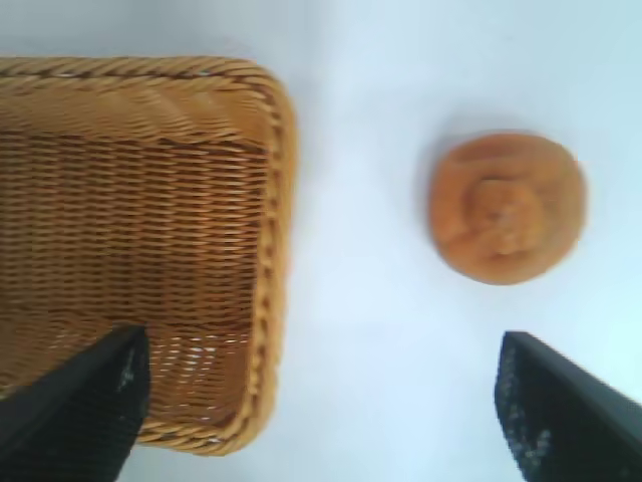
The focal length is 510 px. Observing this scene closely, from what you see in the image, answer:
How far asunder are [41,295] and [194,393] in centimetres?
15.0

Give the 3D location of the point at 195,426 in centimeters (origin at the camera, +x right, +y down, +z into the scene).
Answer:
(-6.4, 9.8, 25.8)

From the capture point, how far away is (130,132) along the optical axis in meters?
0.321

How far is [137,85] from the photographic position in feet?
0.827

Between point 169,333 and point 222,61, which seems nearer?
point 222,61

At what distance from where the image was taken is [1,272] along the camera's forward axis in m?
0.362

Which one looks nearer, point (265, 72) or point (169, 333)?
point (265, 72)

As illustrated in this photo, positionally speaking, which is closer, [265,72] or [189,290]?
[265,72]

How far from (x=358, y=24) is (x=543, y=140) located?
129mm

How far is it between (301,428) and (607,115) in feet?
0.867

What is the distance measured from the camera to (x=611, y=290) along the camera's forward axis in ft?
0.986

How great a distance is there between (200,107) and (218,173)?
0.185 feet

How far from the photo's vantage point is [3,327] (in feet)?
1.134

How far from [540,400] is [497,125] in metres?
0.233

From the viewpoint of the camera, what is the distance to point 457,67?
0.308m

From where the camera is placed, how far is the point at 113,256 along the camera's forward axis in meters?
0.346

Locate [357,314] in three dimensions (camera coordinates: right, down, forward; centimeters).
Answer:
(2.1, 5.4, 32.5)

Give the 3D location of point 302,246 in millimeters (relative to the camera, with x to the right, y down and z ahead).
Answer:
(-14, 11, 329)

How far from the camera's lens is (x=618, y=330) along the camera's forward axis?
0.988 ft

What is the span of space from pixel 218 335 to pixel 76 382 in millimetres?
249

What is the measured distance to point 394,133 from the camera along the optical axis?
0.315 meters
